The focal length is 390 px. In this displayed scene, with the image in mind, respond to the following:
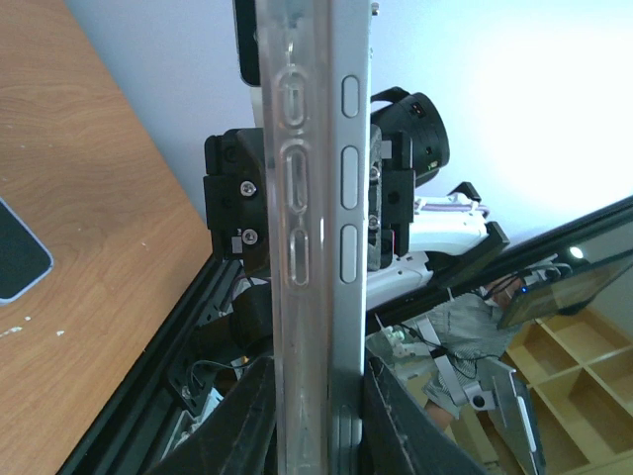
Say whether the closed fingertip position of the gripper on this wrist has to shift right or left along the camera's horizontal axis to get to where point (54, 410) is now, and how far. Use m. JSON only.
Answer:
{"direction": "left", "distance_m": 0.215}

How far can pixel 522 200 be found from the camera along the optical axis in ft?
2.56

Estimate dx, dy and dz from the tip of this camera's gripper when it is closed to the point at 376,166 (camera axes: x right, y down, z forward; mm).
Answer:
(28, -68, 83)

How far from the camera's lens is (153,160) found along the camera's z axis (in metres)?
0.69

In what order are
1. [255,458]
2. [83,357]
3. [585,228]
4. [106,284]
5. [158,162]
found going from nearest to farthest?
[255,458]
[83,357]
[106,284]
[158,162]
[585,228]

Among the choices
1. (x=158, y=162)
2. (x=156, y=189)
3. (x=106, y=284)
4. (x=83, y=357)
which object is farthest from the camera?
(x=158, y=162)

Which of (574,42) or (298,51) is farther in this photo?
(574,42)

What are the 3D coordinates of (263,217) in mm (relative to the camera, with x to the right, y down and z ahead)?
(-22, -10, 174)

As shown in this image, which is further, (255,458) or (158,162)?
(158,162)

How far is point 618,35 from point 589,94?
0.10 metres

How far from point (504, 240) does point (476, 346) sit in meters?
0.49

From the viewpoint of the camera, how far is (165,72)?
0.72 meters

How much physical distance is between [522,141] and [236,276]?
0.62m

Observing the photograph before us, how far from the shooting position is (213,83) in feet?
2.37

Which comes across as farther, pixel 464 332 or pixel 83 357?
pixel 464 332

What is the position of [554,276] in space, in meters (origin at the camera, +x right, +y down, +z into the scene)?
(0.454, 0.071, 0.723)

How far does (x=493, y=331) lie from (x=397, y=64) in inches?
22.76

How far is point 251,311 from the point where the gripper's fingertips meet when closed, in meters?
0.41

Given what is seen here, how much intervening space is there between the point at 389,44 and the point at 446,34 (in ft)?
0.33

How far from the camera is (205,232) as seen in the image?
0.76 meters

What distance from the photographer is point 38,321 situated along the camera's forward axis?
1.111 ft

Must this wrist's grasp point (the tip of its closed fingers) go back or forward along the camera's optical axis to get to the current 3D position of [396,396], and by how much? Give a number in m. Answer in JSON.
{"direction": "back", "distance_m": 0.026}

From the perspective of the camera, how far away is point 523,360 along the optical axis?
409.2cm

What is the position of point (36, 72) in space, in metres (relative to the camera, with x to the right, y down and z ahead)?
(-0.354, -0.212, 0.489)

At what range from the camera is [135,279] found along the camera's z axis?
49.2cm

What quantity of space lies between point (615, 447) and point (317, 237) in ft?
14.38

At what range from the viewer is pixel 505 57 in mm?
682
